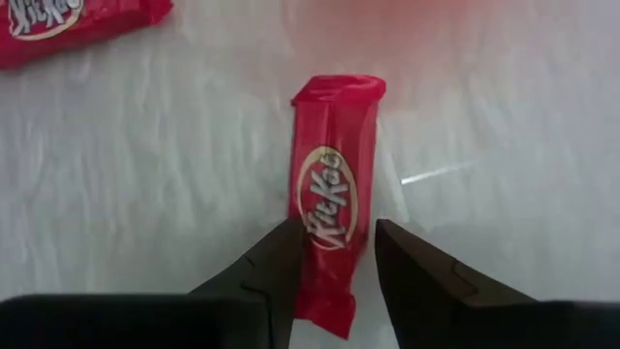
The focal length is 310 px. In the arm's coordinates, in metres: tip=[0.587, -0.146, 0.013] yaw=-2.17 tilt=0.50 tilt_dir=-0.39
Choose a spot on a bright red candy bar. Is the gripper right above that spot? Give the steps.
Bright red candy bar: pixel (336, 101)
Going straight down, the gripper lands at: (340, 228)
Error right in the image: about -0.001 m
Error up in the image: about 0.046 m
Image right, in the arm's axes = (cos(yaw), sin(yaw)) = (cos(-2.17), sin(-2.17)) = (-0.564, -0.826)
Image up, in the arm's axes = (-sin(yaw), cos(yaw)) = (0.826, -0.564)
Move = error right * image right + error up * image up = -0.001 * (-0.564, -0.826) + 0.046 * (0.826, -0.564) = (0.039, -0.025) m
Target = tip + move = (0.587, -0.146) + (0.039, -0.025) = (0.626, -0.171) m
Distance to move = sqrt(0.039^2 + (-0.025)^2) = 0.046 m
Lined up (within 0.02 m)? 0.046 >= 0.02, so no
